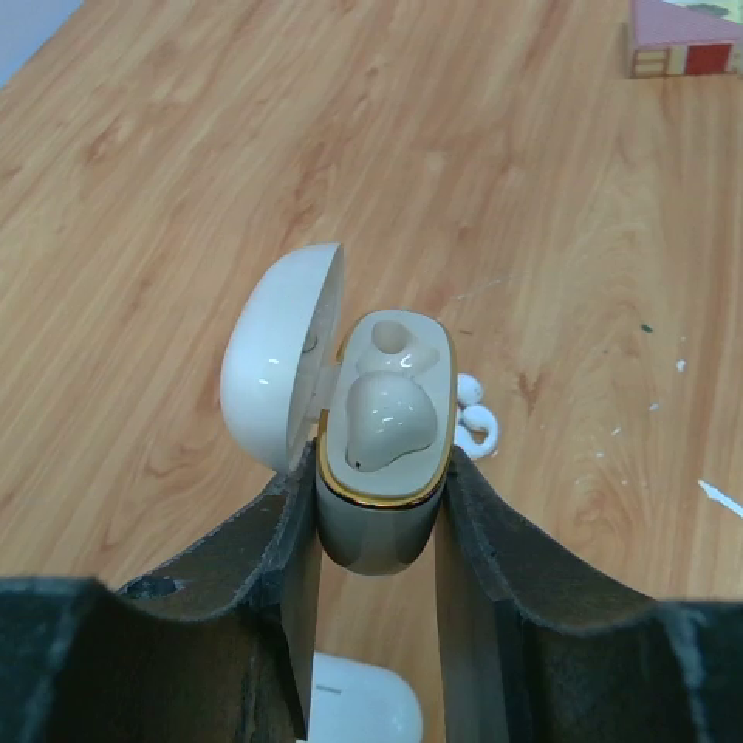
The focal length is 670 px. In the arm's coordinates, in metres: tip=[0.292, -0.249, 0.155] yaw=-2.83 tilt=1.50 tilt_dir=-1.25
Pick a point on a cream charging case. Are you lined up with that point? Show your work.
Cream charging case: pixel (370, 390)
Going straight down, the gripper lands at: (383, 456)
Gap right in the image ≈ 0.008 m
Gap up in the image ≈ -0.011 m, ignoring height (the point only appears above the landing spot because of the viewpoint)
Image right, in the arm's axes = (cos(yaw), sin(yaw)) = (cos(-2.83), sin(-2.83)) = (-0.952, -0.307)
Image up, in the arm's axes = (-sin(yaw), cos(yaw)) = (0.307, -0.952)
Move = gap right × image right + gap up × image up = 0.008 × (-0.952, -0.307) + (-0.011) × (0.307, -0.952) = (-0.011, 0.008) m
Goal = tip + move = (0.292, -0.249) + (-0.011, 0.008) = (0.281, -0.241) m
Length of the move = √((-0.011)² + 0.008²) = 0.014 m
Lined up (within 0.02 m)? 0.014 < 0.02, so yes
